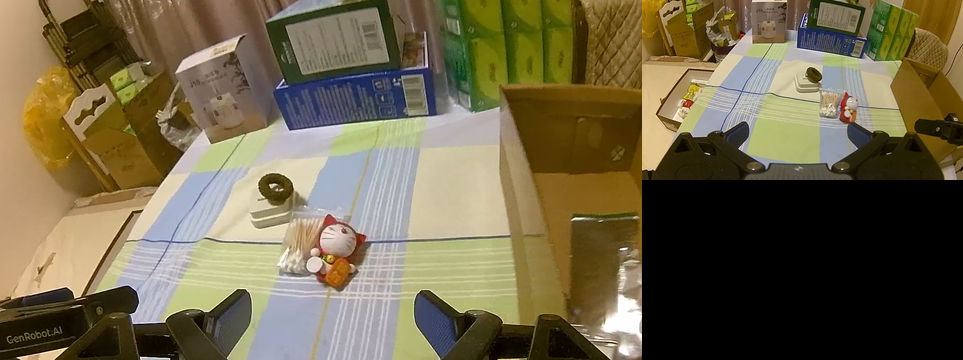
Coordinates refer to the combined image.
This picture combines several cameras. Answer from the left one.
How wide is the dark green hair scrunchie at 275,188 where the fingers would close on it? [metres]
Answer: Close to 0.043 metres.
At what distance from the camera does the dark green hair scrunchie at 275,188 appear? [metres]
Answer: Roughly 0.459 metres from the viewpoint.
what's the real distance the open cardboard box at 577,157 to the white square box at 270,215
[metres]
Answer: Roughly 0.414 metres in a straight line.
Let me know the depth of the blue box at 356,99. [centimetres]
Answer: Estimated at 54.3 centimetres.
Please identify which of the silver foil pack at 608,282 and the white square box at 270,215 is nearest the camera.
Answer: The nearer one is the silver foil pack.
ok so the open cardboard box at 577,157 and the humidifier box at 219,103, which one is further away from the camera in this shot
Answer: The more distant is the humidifier box.
